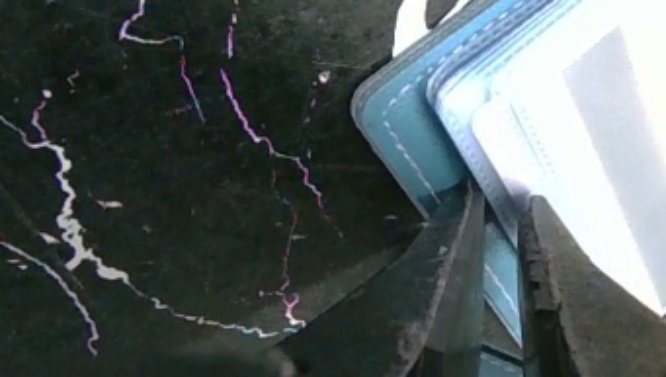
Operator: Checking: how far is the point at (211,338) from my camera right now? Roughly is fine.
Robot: 15 cm
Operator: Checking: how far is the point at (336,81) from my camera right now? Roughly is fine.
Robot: 12 cm
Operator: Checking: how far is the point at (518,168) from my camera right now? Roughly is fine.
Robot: 14 cm
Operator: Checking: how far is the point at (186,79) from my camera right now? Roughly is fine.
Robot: 12 cm
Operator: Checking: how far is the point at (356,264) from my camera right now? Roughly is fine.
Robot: 15 cm
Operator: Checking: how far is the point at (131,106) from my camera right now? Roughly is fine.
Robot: 11 cm
